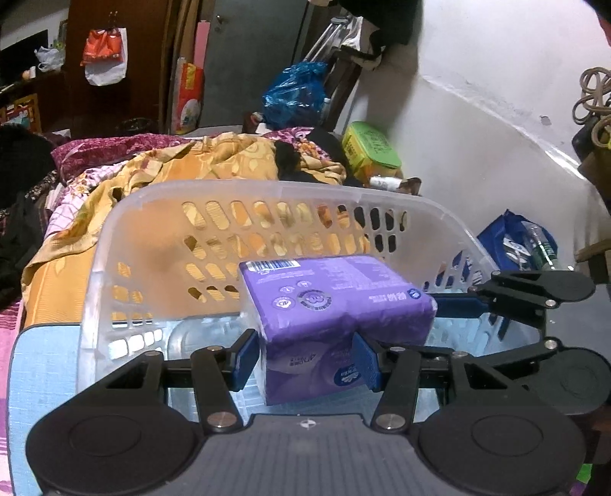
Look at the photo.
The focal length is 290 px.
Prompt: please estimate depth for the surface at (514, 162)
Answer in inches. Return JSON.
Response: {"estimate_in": 23.1}

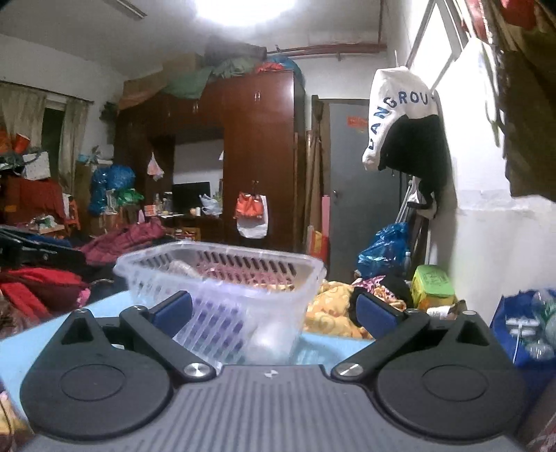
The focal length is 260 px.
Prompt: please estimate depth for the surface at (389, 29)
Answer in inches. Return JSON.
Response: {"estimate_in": 72.4}

